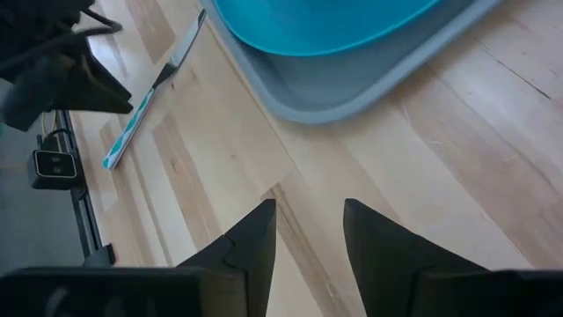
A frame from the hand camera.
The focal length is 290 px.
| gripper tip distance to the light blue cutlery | 30.3 centimeters |
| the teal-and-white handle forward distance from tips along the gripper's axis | 24.6 centimeters |
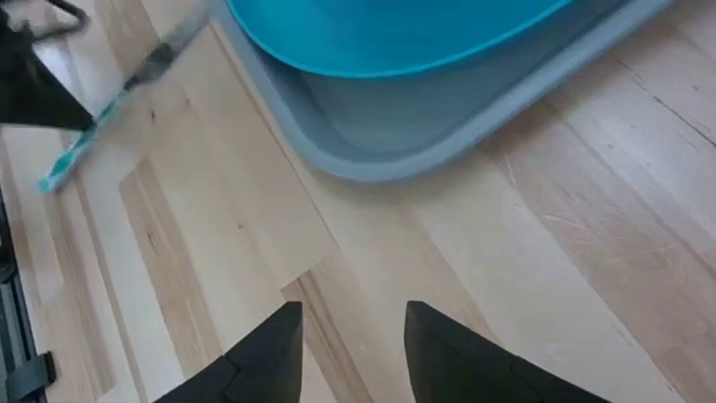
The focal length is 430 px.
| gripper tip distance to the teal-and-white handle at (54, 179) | 37.7 centimeters |
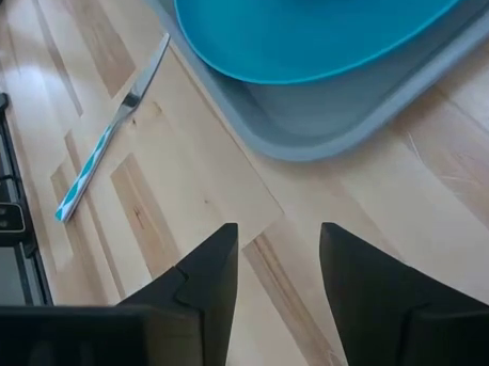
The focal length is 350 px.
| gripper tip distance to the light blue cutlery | 29.8 centimeters |
